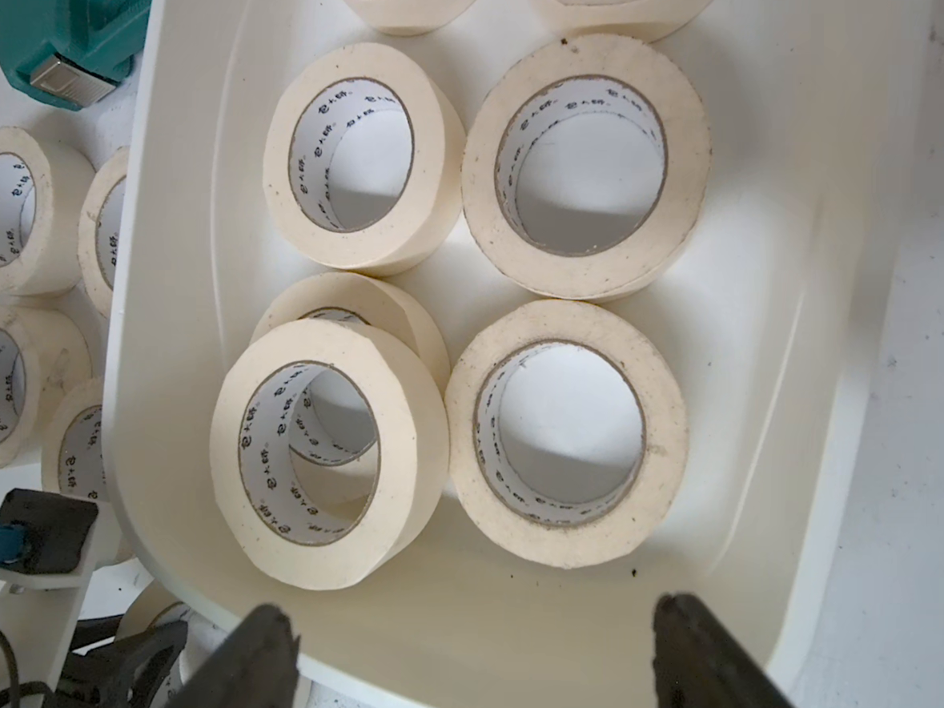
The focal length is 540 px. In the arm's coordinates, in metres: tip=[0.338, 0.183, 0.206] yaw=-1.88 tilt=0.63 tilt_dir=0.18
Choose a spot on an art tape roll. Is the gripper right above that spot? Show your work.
Art tape roll: pixel (588, 74)
Going straight down, the gripper lands at: (582, 471)
Offset right in the image ≈ 0.008 m
Offset up in the image ≈ 0.176 m
Image right, in the arm's axes = (cos(yaw), sin(yaw)) = (cos(-1.88), sin(-1.88)) = (-0.304, -0.953)
Image up, in the arm's axes = (-sin(yaw), cos(yaw)) = (0.953, -0.304)
Move = offset right * image right + offset up * image up = 0.008 * (-0.304, -0.953) + 0.176 * (0.953, -0.304) = (0.165, -0.061) m
Goal = tip + move = (0.338, 0.183) + (0.165, -0.061) = (0.503, 0.122) m
Length of the move = sqrt(0.165^2 + (-0.061)^2) = 0.176 m
Lined up (within 0.02 m)? 0.176 >= 0.02, so no
